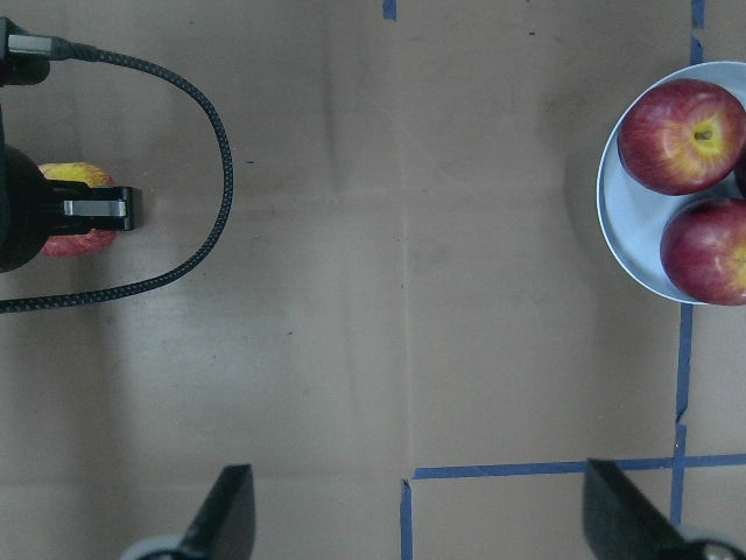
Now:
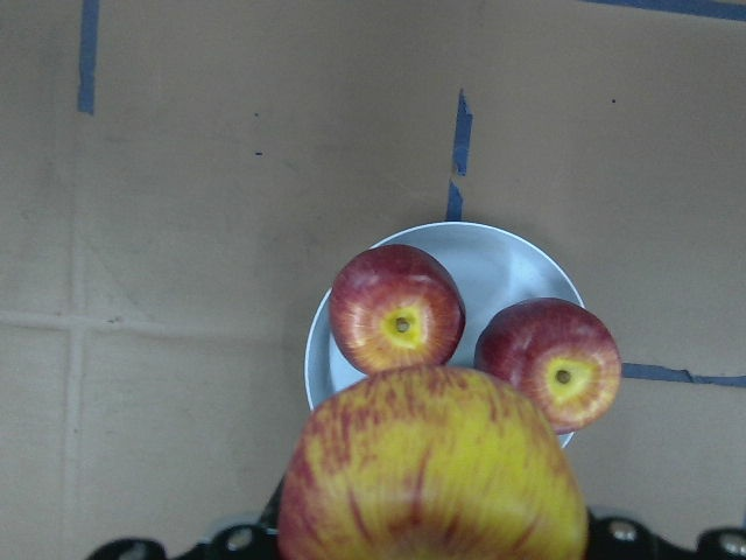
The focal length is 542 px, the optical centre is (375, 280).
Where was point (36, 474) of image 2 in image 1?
[375, 325]
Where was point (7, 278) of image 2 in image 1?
[340, 166]
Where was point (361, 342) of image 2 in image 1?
[673, 152]
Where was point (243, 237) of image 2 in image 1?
[525, 105]
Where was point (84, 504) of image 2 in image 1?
[414, 345]
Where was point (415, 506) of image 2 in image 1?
out of view
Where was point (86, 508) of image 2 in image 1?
[416, 348]
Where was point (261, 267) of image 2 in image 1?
[542, 129]
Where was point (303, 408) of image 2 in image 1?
[584, 243]
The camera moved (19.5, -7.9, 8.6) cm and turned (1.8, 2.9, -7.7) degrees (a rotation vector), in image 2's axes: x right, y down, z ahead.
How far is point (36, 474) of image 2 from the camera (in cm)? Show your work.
In image 1: (375, 325)
Lens distortion: small
Without the rotation = (375, 325) rotated by (-1.8, -2.9, 7.7) degrees = (340, 340)
Parallax in x = 340 − 36 = 304 px
Pixels from centre = 340 − 375 = -35 px
Depth = (focal length × move right − pixels from centre × move ahead) / parallax = (542 × 19.5 − (-35) × 8.6) / 304 = (10569 − (-301)) / 304 = 10870 / 304 = 35.8 cm
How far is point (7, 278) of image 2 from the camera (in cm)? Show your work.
In image 1: (340, 166)
Lens distortion: small
Without the rotation = (340, 166) rotated by (-1.8, -2.9, 7.7) degrees = (327, 178)
Parallax in x = 327 − 7 = 320 px
Pixels from centre = 327 − 375 = -48 px
Depth = (focal length × move right − pixels from centre × move ahead) / parallax = (542 × 19.5 − (-48) × 8.6) / 320 = (10569 − (-412.8)) / 320 = 10981.8 / 320 = 34.3 cm
